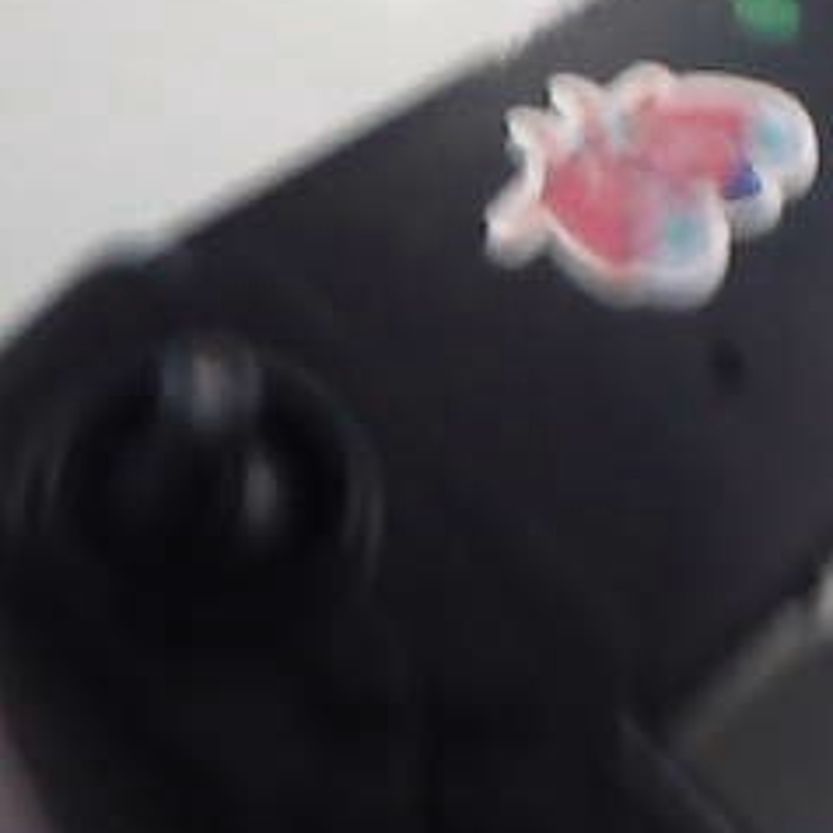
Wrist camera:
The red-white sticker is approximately 37 mm in width.
